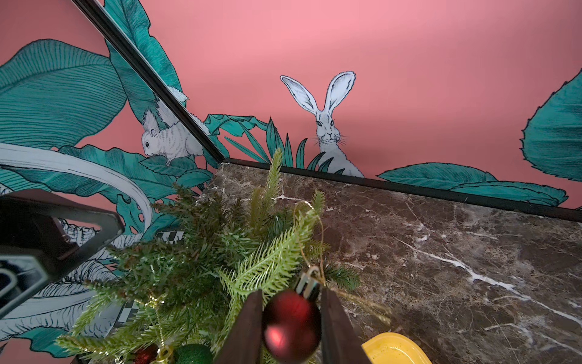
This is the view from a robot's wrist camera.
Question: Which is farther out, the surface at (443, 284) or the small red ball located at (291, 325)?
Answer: the surface at (443, 284)

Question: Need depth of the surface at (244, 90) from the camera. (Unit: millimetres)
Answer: 537 mm

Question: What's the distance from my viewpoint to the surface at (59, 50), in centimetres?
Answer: 49.2 cm

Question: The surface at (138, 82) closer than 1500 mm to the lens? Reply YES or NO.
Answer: YES

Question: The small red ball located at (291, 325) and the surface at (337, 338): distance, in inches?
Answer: 0.9 in

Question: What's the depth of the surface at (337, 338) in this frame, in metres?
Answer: 0.065 m

